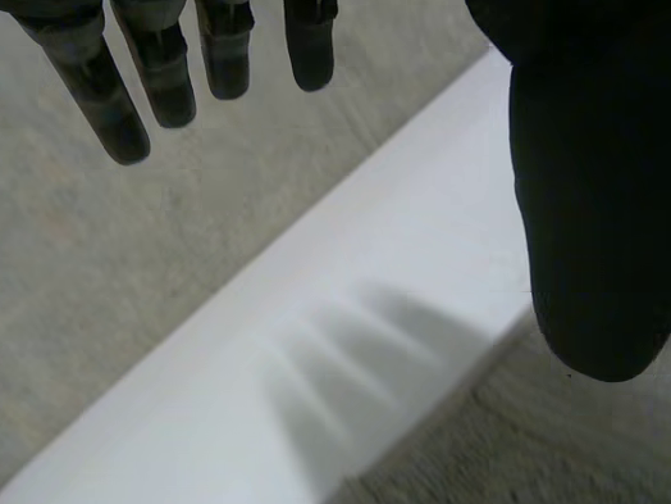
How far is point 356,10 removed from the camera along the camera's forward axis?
57.4 centimetres

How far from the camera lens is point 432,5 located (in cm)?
60.6

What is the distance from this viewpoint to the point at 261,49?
0.544 m

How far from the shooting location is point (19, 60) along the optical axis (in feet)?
1.530

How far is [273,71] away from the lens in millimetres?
553

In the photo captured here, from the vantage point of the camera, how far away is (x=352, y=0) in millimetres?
570

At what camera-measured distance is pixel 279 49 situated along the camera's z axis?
549 mm
